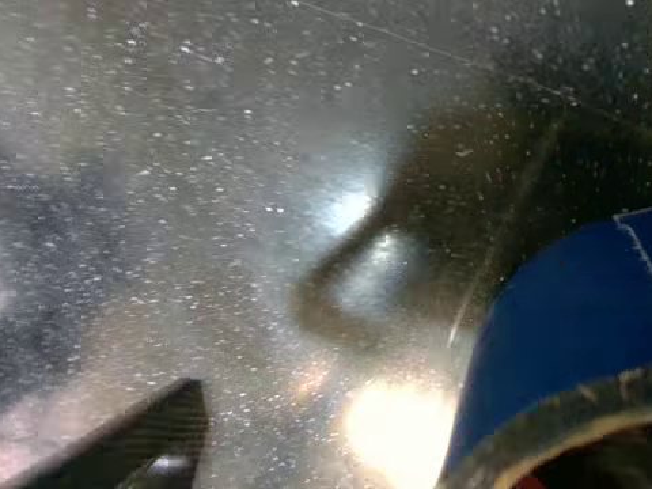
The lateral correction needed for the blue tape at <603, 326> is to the right.
